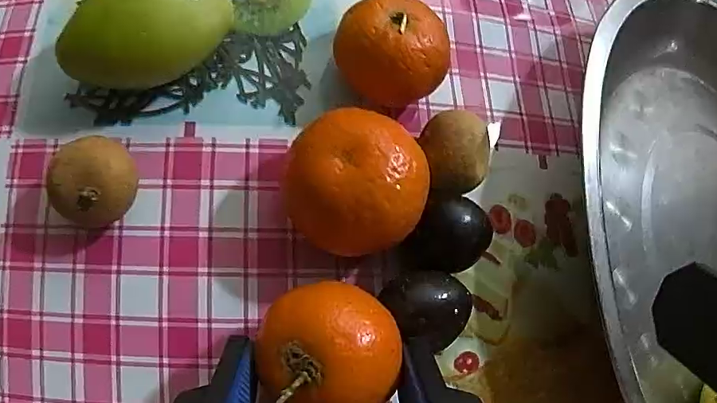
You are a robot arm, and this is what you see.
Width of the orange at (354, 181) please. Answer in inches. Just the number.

1.5

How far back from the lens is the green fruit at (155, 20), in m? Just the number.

0.120

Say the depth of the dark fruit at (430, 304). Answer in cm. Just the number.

12.5

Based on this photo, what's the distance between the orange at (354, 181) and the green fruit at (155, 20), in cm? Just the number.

7.0

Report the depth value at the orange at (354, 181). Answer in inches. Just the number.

4.7

